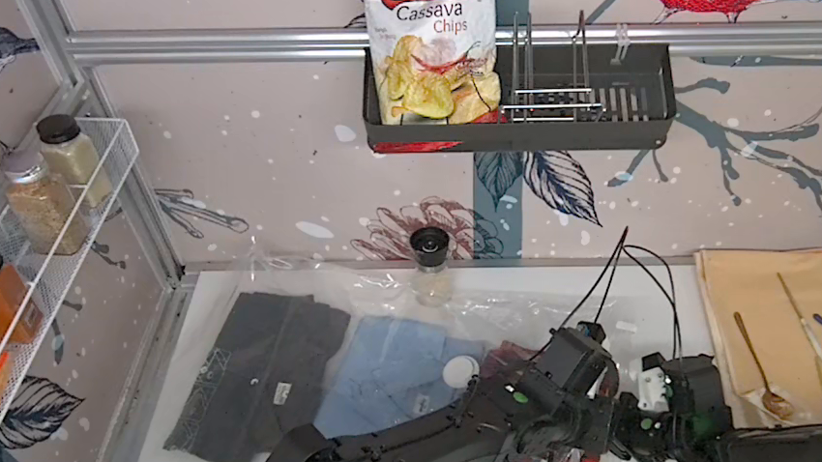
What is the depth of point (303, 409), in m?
1.000
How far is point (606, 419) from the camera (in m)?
0.805
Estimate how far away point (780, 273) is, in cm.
120.9
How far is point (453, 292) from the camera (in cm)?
119.1
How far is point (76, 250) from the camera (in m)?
0.819
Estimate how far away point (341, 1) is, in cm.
93.5
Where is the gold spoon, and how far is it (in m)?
(739, 328), 1.142 m
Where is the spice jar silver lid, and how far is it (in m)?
(46, 217), 0.775 m
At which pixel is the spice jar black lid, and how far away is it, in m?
(69, 155), 0.820 m
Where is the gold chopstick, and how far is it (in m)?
(820, 357), 1.097 m
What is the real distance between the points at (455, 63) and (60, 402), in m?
0.707
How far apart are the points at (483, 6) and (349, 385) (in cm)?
54.9
